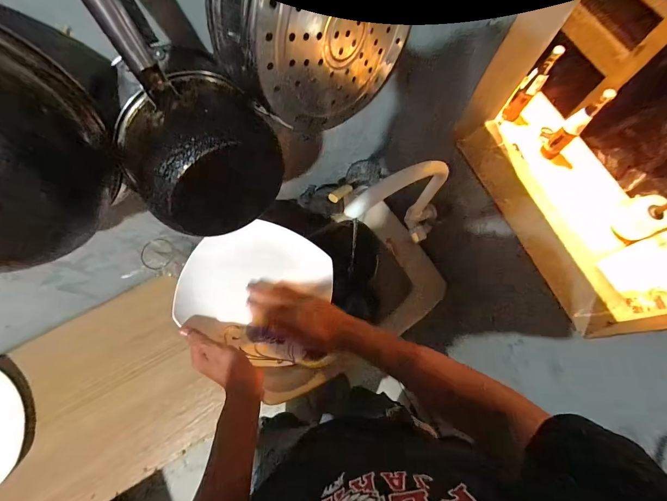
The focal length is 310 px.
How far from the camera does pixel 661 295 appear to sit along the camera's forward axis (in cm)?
68.7

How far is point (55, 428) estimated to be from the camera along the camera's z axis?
0.66 metres

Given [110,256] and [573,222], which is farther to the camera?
[573,222]

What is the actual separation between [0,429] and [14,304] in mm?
279

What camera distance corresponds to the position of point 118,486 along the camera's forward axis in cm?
63.1

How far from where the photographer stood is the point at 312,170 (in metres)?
0.77

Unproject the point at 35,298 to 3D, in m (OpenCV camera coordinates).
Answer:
(-0.583, 0.094, 0.612)

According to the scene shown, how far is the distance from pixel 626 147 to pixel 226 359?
97.44 inches

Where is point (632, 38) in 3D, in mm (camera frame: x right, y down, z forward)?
(1386, -983, 1452)

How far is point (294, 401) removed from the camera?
144.2cm

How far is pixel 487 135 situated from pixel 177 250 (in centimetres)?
68.7

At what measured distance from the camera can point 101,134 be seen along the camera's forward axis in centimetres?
32.0

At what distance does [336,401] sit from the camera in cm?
134.6

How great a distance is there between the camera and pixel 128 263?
0.69 m

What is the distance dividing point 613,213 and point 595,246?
11.6cm

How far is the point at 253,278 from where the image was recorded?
0.59m

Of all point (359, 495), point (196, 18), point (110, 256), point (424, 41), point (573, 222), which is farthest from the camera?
point (573, 222)

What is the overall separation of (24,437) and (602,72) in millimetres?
2472

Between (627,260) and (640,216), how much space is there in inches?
7.07

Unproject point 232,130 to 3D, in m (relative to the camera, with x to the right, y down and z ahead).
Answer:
(-0.120, -0.142, 0.370)

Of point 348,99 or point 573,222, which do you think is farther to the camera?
point 573,222

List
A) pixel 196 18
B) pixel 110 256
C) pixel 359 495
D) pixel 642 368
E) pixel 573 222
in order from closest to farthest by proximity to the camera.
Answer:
pixel 359 495
pixel 196 18
pixel 642 368
pixel 110 256
pixel 573 222
